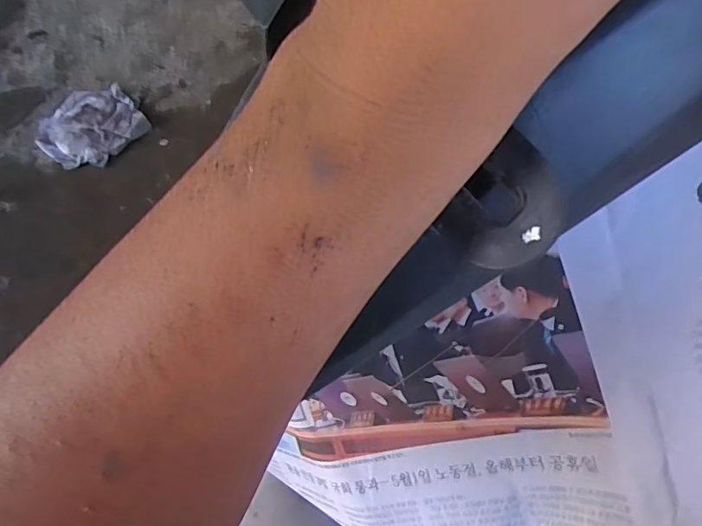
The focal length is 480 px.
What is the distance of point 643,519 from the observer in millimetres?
232

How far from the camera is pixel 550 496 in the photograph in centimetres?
26.4

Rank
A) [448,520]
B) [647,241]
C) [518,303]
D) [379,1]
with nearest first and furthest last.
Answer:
[379,1] < [647,241] < [518,303] < [448,520]

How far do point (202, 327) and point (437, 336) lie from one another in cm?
17.6

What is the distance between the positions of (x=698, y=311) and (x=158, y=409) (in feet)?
0.710

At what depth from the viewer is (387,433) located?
290mm

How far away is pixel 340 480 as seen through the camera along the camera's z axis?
30.5 cm

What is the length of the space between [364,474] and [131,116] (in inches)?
38.29

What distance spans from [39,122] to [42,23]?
37.3cm

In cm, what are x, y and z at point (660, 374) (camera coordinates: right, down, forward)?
(14.0, 5.0, 21.9)

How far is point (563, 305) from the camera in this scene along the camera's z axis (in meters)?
0.231

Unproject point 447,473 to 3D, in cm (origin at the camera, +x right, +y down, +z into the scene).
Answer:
(5.6, 12.3, 28.2)

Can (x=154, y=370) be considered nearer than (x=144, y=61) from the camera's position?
Yes

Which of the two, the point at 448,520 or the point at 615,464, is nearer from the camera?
the point at 615,464

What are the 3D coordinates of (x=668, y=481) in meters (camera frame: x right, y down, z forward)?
(0.144, 0.099, 0.220)

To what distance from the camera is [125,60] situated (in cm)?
111.1

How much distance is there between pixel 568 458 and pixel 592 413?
0.031m

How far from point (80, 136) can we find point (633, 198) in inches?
41.06

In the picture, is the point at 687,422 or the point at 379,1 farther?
the point at 687,422

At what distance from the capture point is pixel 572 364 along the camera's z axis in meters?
0.239

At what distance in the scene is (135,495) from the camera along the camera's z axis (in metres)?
0.109

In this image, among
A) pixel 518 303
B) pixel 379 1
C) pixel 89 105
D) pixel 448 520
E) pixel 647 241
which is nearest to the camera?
pixel 379 1

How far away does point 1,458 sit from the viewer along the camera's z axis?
0.349 feet
